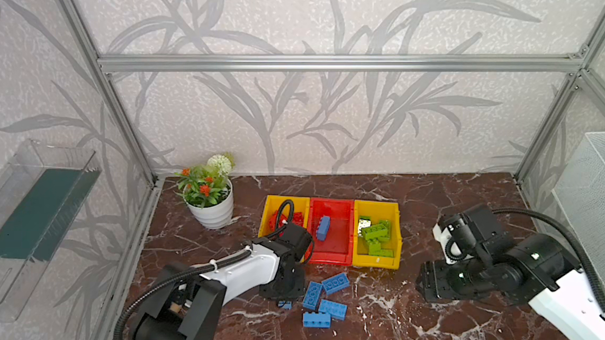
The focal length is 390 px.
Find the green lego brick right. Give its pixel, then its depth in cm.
(375, 249), 102.8 cm
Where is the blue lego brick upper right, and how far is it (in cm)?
(337, 283), 96.7 cm
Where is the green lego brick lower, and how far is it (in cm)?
(377, 234), 104.3 cm
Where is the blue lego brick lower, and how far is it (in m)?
(311, 320), 0.904 m
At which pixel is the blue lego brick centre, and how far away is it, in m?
(336, 310), 0.933 m
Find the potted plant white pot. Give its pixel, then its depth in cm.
(207, 190), 98.6 cm
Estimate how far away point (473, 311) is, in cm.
95.0
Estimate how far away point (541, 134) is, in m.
1.121
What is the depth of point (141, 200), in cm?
122.8
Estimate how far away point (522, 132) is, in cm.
115.7
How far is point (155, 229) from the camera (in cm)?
110.7
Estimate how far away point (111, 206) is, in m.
1.069
